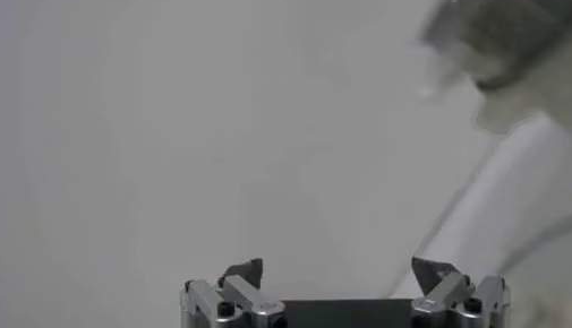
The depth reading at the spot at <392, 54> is 61.7 centimetres.
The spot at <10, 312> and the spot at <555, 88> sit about 102.0 centimetres from each other.
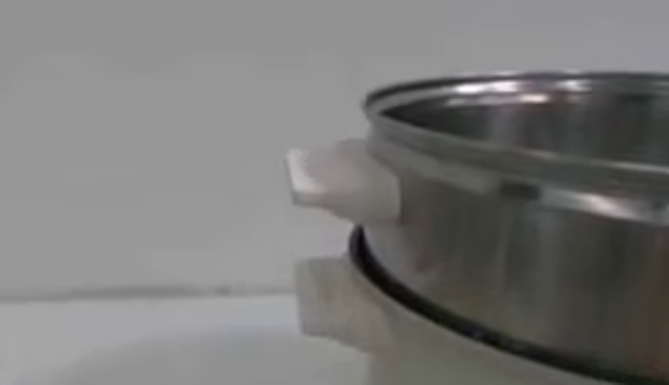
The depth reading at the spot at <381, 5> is 66.8 centimetres.
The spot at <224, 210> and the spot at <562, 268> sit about 45.8 centimetres from each other.
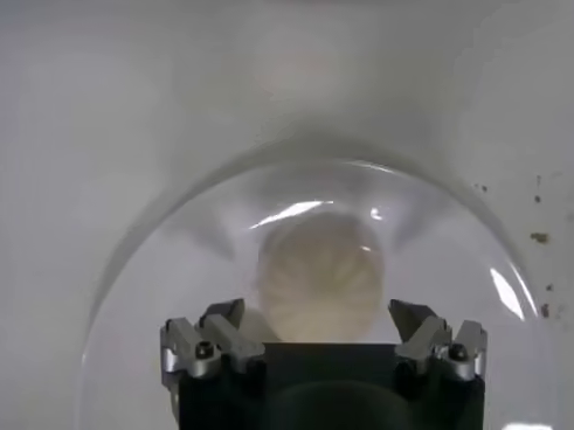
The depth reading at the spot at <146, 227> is 26.7 centimetres.
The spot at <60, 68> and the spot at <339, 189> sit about 21.1 centimetres from each other.
